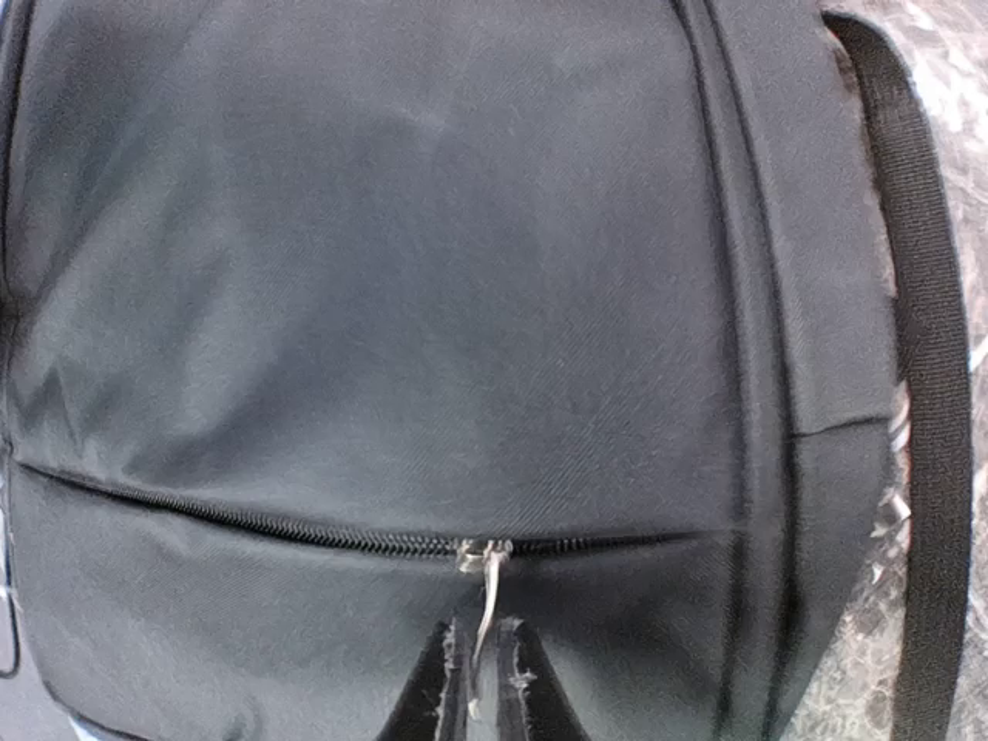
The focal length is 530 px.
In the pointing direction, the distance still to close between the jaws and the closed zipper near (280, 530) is 0.043 m.
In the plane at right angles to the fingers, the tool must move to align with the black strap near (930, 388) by 0.144 m to the right and 0.028 m up.
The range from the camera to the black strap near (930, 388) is 0.127 m.
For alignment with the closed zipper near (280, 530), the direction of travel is left.
